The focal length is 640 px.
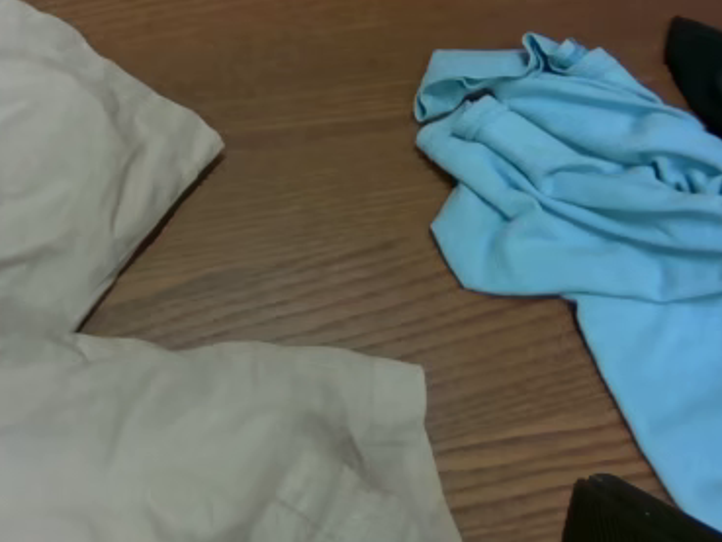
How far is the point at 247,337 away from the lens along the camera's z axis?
340mm

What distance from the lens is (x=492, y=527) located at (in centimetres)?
31.7

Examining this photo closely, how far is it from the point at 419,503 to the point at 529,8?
0.357 metres

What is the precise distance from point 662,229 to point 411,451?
0.188 metres

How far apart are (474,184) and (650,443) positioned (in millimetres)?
166

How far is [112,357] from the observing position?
31.5 centimetres

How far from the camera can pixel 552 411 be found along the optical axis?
1.139 ft

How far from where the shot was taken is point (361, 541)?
302mm

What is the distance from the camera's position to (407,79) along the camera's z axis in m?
0.436

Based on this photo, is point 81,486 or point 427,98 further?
point 427,98

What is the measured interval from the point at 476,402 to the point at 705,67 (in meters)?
0.287

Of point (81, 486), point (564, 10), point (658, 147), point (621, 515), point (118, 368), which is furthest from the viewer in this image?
point (564, 10)

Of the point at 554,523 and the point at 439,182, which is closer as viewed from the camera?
the point at 554,523

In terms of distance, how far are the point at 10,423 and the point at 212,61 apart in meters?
0.265

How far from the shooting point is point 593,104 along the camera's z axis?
41.5 centimetres

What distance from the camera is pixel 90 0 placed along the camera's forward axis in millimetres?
434

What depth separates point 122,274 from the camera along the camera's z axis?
347mm

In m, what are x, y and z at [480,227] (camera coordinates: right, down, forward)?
(0.067, -0.025, 0.381)

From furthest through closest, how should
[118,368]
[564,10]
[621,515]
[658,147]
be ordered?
1. [564,10]
2. [658,147]
3. [118,368]
4. [621,515]

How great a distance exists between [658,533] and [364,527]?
246mm

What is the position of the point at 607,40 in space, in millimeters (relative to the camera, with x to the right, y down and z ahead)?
(171, -163, 474)

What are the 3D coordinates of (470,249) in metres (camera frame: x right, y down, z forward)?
(0.061, -0.012, 0.377)

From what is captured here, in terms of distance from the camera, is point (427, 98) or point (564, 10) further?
point (564, 10)
